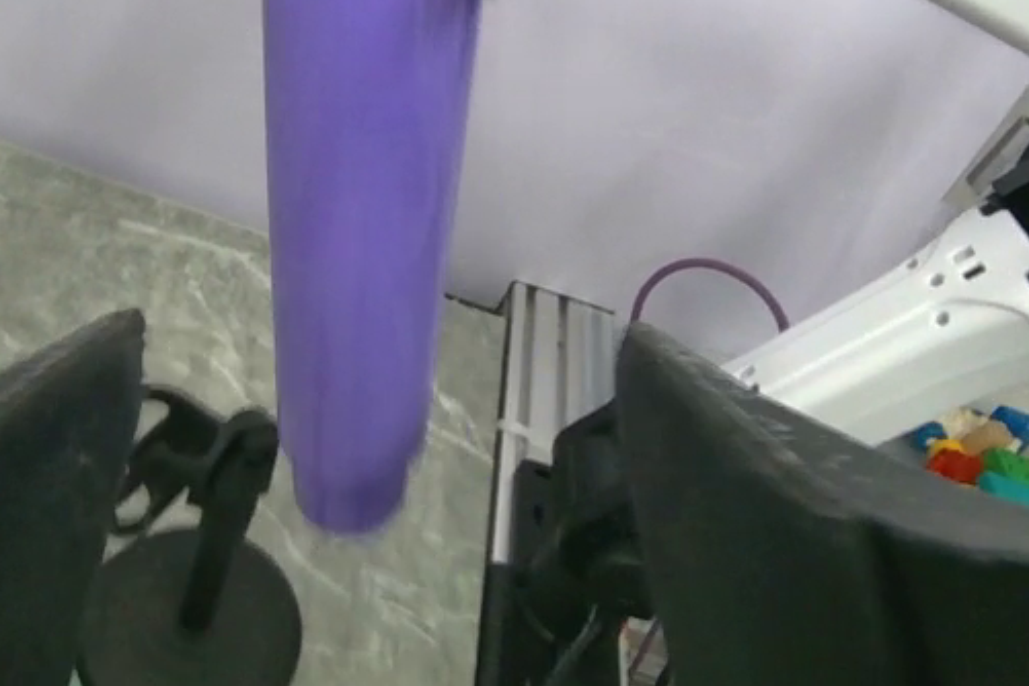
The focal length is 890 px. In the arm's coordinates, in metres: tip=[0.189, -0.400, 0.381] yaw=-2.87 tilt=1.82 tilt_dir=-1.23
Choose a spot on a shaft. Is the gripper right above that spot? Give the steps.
Shaft: pixel (358, 204)
Where the gripper would land: (378, 335)
Offset right in the picture: about -0.010 m
Offset up in the picture: about 0.003 m
Picture right, in the arm's axes = (cos(yaw), sin(yaw)) = (cos(-2.87), sin(-2.87)) = (-0.963, -0.268)
Picture up, in the arm's axes = (-sin(yaw), cos(yaw)) = (0.268, -0.963)
Move = offset right * picture right + offset up * picture up = -0.010 * (-0.963, -0.268) + 0.003 * (0.268, -0.963) = (0.010, 0.000) m
New position = tip + move = (0.189, -0.400) + (0.010, 0.000) = (0.199, -0.400) m
Distance to move = sqrt(0.010^2 + 0.000^2) = 0.010 m
Lined up (within 0.02 m)? 0.010 < 0.02, so yes
